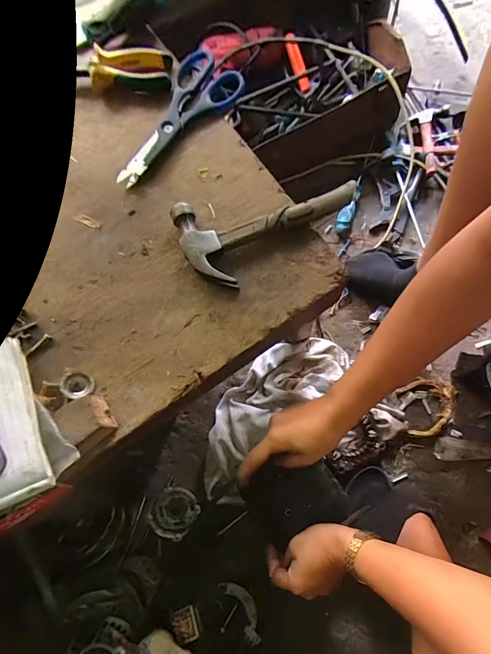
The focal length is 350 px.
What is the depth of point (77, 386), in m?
0.35
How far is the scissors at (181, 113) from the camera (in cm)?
42.2
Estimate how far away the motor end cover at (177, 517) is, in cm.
63.2
